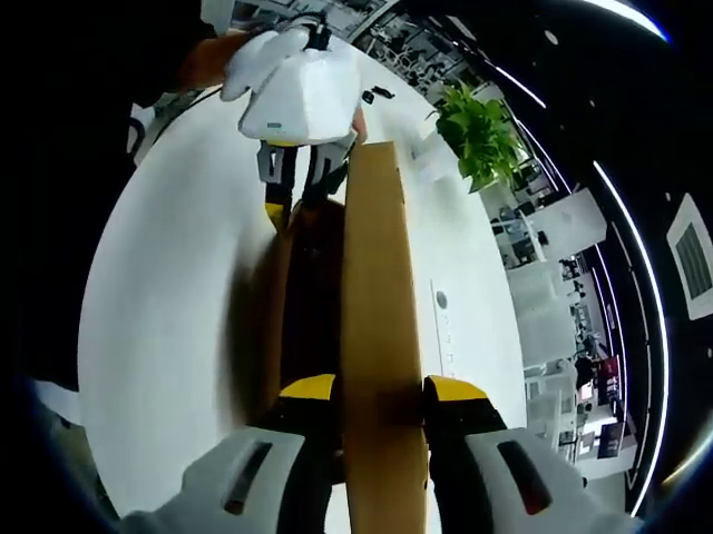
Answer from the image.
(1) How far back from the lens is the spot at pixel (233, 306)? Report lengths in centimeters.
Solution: Seen from the camera, the spot at pixel (233, 306) lies at a depth of 22.8 centimeters.
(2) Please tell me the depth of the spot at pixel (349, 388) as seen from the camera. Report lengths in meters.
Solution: The spot at pixel (349, 388) lies at roughly 0.102 meters from the camera.
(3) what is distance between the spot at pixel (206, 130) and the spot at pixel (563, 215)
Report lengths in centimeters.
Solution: As the crow flies, the spot at pixel (206, 130) to the spot at pixel (563, 215) is 604.0 centimeters.
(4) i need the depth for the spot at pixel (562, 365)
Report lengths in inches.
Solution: Relative to the camera, the spot at pixel (562, 365) sits at a depth of 72.7 inches.
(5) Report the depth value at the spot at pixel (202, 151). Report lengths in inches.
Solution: In this image, the depth of the spot at pixel (202, 151) is roughly 9.7 inches.
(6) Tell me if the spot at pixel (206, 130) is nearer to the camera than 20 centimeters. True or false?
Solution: false
